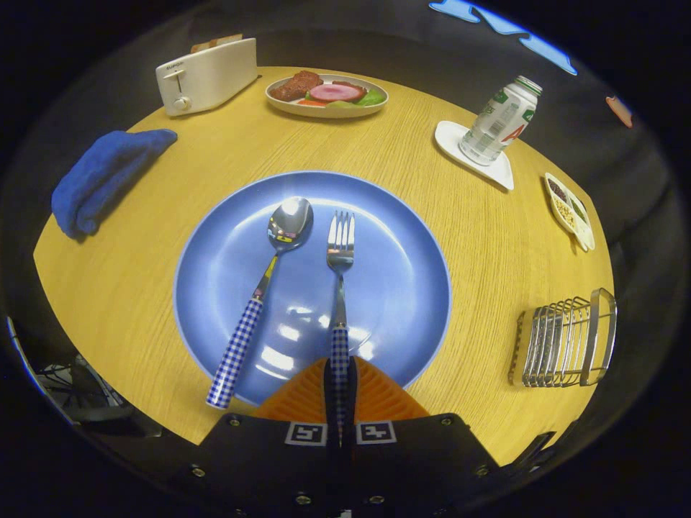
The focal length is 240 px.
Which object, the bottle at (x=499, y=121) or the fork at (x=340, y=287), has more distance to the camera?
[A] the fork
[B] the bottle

[B] the bottle

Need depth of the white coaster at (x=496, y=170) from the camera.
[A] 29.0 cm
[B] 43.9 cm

[A] 29.0 cm

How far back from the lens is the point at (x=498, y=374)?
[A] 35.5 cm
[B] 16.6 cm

[B] 16.6 cm

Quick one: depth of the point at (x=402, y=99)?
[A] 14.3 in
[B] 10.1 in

[A] 14.3 in

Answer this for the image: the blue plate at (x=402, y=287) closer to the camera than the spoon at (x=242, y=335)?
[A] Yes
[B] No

[B] No

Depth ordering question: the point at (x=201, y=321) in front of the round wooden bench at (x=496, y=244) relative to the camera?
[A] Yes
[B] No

[A] Yes

